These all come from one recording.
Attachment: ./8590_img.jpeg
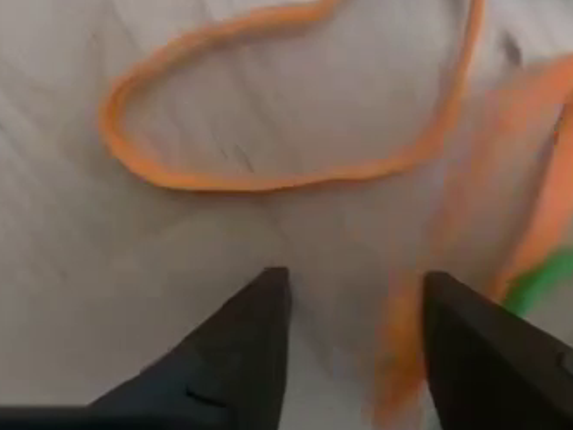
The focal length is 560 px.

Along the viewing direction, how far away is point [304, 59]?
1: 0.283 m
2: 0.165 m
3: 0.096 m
3

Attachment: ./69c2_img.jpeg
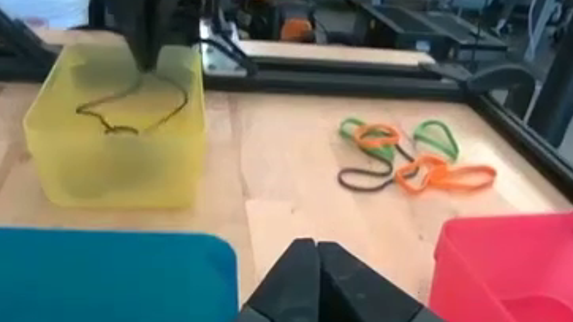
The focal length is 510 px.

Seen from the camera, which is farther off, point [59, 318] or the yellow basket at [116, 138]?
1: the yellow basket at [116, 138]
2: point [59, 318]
1

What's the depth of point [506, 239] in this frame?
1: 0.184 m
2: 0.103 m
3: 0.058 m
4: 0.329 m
4

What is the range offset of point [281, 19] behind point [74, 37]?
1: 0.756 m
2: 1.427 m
2

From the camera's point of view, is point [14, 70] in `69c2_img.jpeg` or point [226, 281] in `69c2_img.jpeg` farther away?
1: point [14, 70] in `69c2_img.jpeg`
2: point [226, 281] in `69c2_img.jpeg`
1

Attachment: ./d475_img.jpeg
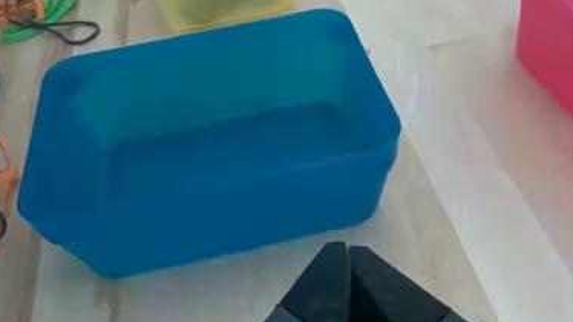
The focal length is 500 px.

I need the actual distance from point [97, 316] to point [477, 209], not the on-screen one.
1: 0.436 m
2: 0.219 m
2

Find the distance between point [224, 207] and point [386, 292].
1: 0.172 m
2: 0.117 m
1

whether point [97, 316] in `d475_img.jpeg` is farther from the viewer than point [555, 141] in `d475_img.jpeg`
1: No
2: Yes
1

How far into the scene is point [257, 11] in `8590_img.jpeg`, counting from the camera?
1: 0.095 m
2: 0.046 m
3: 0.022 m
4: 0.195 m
1

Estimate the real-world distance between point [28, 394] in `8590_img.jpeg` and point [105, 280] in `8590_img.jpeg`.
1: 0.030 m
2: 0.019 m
1

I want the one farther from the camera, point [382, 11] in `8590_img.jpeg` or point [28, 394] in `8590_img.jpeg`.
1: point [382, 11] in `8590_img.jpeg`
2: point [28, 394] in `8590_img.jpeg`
2

